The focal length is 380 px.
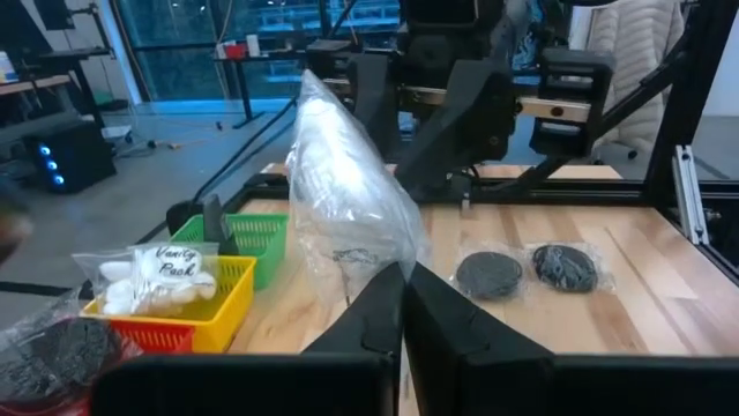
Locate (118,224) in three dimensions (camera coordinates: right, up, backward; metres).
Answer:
(-1.734, -0.091, -2.531)

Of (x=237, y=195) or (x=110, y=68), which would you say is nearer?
(x=237, y=195)

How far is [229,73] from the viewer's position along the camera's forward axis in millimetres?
4792

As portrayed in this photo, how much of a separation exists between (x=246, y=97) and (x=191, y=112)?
89.6 centimetres

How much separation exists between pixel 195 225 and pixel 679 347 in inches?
24.04

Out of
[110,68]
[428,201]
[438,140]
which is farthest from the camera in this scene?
[110,68]

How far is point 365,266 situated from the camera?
10.9cm

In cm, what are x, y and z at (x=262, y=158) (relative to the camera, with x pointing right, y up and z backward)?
(-101.3, 48.7, -346.2)

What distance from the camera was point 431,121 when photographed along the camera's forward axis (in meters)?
0.19

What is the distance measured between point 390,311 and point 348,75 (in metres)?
0.20

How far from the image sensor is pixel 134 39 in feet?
15.77

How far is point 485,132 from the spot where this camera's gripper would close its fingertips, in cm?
12.8

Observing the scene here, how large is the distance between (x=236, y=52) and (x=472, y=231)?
14.469 ft

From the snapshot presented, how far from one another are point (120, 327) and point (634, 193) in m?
0.75

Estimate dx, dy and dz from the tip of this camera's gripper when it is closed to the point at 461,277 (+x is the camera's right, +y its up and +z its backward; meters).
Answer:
(0.103, -0.065, -0.366)

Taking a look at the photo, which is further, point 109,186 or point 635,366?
point 109,186

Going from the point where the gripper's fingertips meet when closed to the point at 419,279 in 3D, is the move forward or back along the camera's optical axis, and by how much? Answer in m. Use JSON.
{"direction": "back", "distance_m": 0.018}

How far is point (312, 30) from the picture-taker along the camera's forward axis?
4.33 metres

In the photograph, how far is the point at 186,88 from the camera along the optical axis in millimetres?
4978

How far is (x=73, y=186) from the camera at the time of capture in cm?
310.4

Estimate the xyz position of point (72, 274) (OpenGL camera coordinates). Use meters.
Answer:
(-1.660, -0.349, -2.045)

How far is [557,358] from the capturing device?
3.6 cm

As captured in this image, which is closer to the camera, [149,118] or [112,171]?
[112,171]

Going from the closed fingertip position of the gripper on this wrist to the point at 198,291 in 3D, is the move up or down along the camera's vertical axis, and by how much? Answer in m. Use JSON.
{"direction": "down", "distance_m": 0.069}

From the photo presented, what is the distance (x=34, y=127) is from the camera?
3087 mm

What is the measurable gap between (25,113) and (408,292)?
4.38 metres

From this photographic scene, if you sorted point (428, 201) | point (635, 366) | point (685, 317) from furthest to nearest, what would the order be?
point (428, 201), point (685, 317), point (635, 366)
